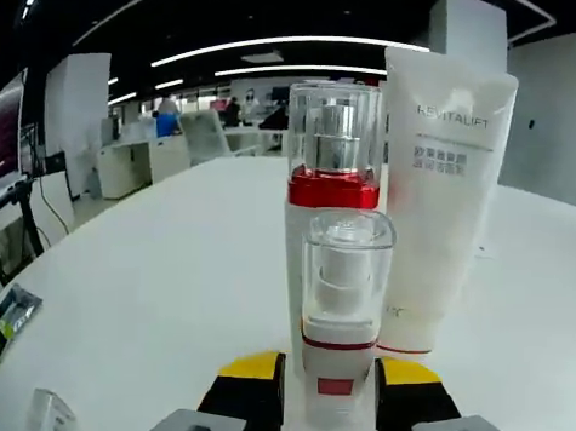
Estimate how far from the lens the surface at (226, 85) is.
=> It's roughly 198.9 inches from the lens.
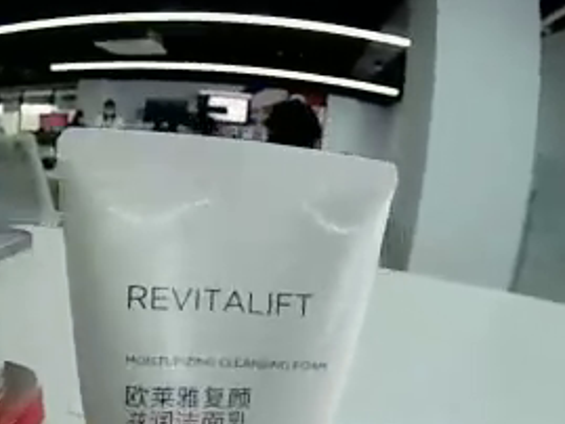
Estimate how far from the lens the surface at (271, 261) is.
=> It's roughly 2.8 inches from the lens.
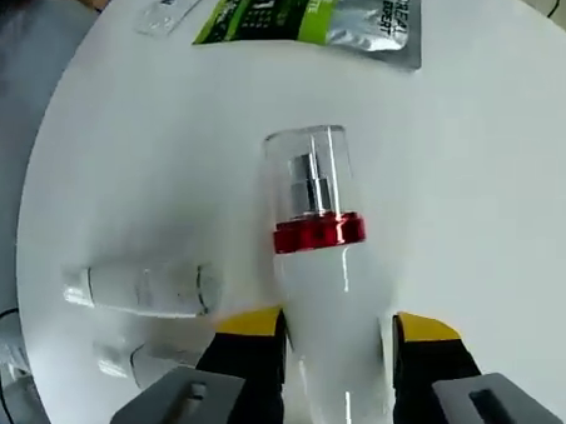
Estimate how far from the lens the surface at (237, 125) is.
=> It's roughly 5.7 inches from the lens.
